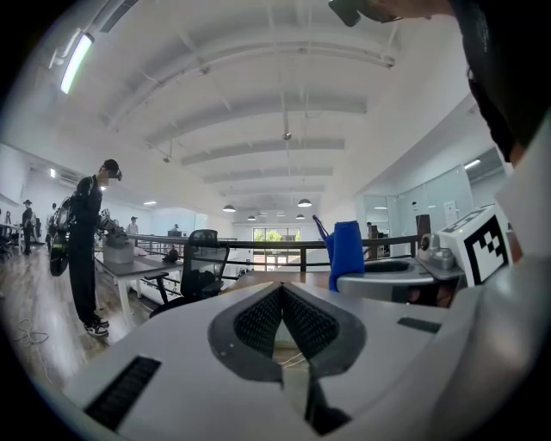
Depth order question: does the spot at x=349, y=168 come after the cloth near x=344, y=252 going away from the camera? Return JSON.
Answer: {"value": true}
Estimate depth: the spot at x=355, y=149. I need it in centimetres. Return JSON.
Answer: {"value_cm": 275.3}
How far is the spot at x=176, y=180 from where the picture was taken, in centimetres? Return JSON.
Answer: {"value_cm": 396.8}
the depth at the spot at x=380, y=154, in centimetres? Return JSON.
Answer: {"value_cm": 182.8}
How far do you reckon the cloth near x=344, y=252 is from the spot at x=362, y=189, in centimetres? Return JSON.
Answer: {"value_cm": 341.4}
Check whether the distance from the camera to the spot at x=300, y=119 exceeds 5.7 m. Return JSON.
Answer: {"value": false}
